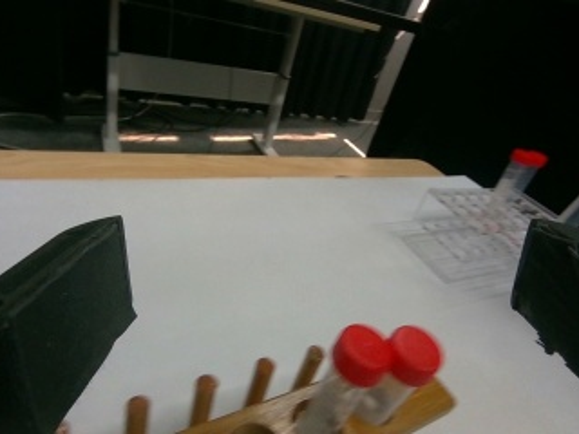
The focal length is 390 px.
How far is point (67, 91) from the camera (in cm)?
199.0
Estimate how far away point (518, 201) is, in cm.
46.3
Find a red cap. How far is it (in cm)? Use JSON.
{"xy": [362, 357], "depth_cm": 13.8}
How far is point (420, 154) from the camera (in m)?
1.537
